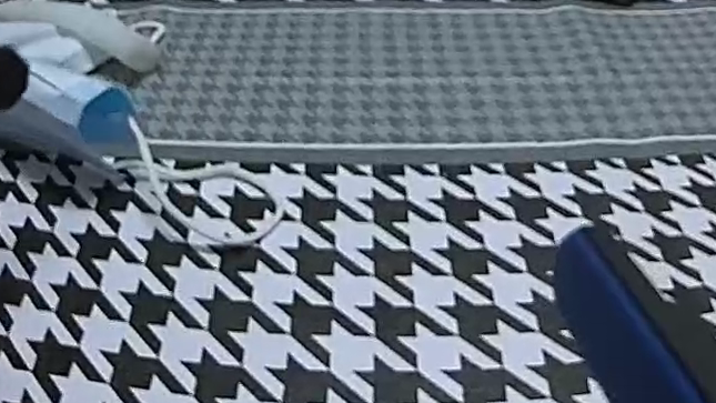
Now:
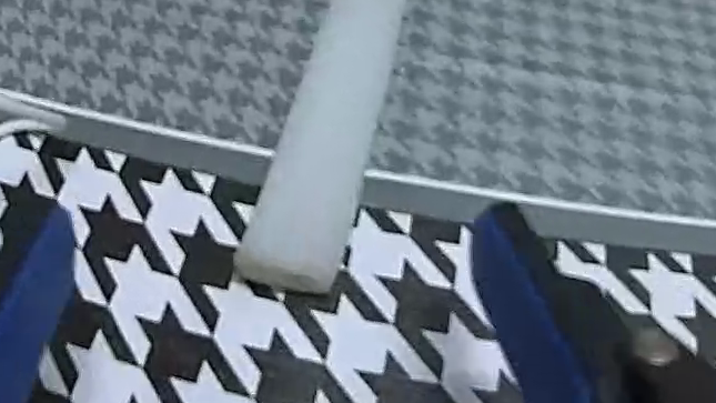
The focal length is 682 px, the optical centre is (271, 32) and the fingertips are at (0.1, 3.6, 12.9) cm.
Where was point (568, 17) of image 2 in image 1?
[260, 43]
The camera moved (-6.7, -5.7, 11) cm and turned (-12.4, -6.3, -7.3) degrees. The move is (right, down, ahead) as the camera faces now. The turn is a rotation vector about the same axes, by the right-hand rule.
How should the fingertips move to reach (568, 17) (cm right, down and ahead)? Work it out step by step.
Same point in image 1: (260, 43)
Lens distortion: too large to triangulate
Depth by eye ≈ 20.5 cm
Right of the camera ≈ 9.6 cm
Down from the camera ≈ -0.5 cm
From the fingertips = (right, down, depth) - fingertips = (9.6, -0.5, 20.5) - (0.1, 3.6, 12.9) = (9.5, -4.1, 7.6) cm
Is that point where the fingertips would close? no
